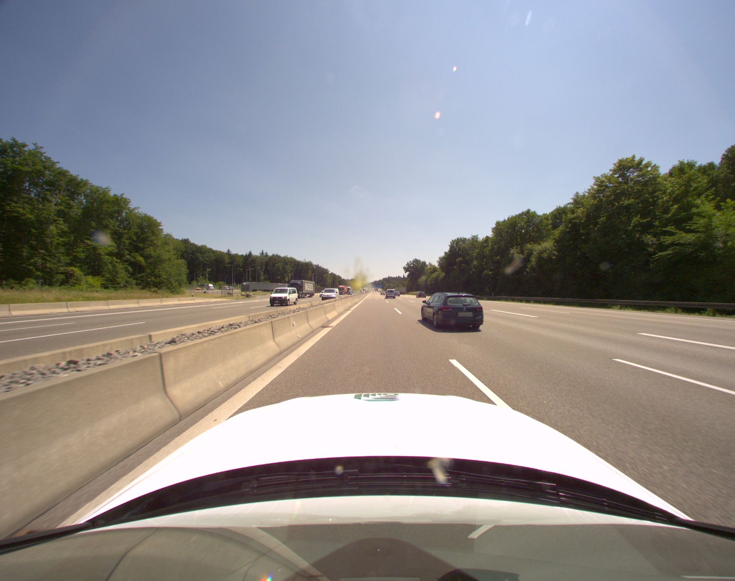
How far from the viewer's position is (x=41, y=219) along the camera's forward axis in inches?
1874

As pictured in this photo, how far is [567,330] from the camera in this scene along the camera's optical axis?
34.4 ft

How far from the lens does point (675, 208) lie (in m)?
22.6

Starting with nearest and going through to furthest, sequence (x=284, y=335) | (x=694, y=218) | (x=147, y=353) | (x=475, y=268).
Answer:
(x=147, y=353)
(x=284, y=335)
(x=694, y=218)
(x=475, y=268)

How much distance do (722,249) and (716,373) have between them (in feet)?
74.6

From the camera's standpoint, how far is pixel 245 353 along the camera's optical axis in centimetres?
527

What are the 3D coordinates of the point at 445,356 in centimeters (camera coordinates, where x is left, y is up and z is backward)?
(-168, -154, -636)

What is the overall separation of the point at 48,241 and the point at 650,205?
83778 millimetres

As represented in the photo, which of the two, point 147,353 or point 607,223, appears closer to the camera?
point 147,353

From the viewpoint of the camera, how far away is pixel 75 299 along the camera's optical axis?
26.7 meters

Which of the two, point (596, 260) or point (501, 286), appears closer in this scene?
point (596, 260)

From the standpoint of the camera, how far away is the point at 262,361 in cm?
565

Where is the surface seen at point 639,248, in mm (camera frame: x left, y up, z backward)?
(-24253, 3597, -24968)

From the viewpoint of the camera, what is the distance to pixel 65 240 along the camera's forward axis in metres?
48.0

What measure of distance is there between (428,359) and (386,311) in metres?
14.4

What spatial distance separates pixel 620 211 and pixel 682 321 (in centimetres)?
2106

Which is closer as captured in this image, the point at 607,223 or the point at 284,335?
the point at 284,335

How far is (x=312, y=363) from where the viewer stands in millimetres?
5960

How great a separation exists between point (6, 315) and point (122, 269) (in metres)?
48.5

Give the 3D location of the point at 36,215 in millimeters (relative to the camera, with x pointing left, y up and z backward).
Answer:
(56007, 12009, -45838)

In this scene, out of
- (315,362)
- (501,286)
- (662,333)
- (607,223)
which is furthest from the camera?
(501,286)

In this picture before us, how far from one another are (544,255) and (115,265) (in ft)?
254

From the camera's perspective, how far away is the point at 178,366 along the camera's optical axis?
3521 millimetres
